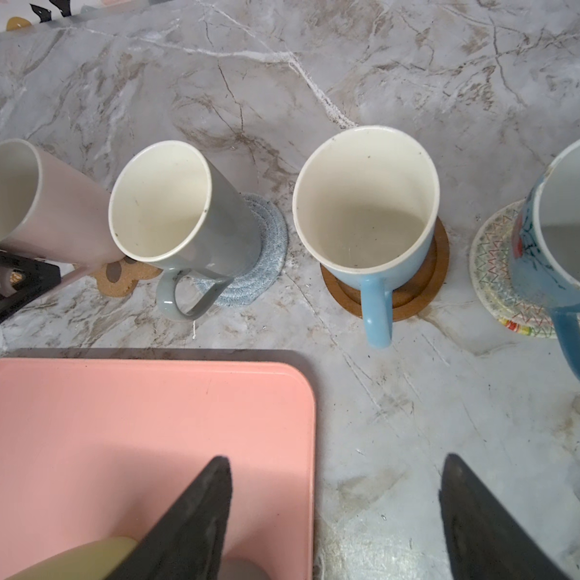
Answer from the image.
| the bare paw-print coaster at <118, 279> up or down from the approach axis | Down |
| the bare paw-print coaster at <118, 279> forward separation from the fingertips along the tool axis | 24.9 cm |
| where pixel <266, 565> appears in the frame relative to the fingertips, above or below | Below |
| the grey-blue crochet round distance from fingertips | 23.0 cm |
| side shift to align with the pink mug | Left by 21.7 cm |
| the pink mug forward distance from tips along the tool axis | 17.6 cm |
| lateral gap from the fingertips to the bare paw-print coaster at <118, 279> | Left by 22.3 cm |
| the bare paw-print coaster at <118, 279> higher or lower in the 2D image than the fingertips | Higher |
